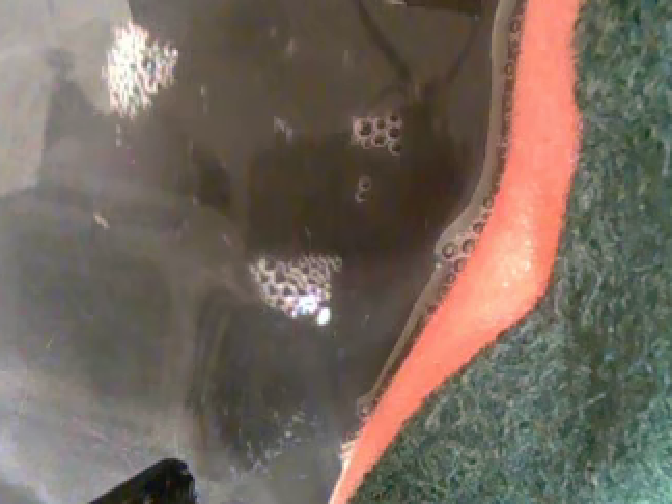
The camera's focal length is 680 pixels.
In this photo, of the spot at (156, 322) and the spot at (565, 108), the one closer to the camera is the spot at (565, 108).
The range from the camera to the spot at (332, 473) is 10 cm.
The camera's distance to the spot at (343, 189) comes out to 8 cm.
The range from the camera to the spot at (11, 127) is 9 cm.
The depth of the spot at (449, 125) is 8 cm.
